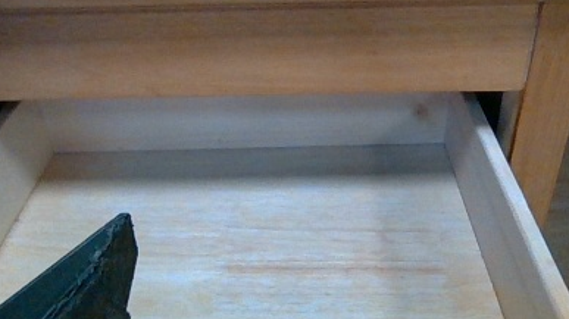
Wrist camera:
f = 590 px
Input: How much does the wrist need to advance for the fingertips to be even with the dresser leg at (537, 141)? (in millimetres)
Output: 250 millimetres.
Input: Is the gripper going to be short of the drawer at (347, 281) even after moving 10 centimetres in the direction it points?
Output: Yes
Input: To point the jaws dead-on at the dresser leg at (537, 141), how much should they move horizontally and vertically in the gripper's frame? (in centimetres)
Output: It's 14.0 centimetres right and 15.2 centimetres down.
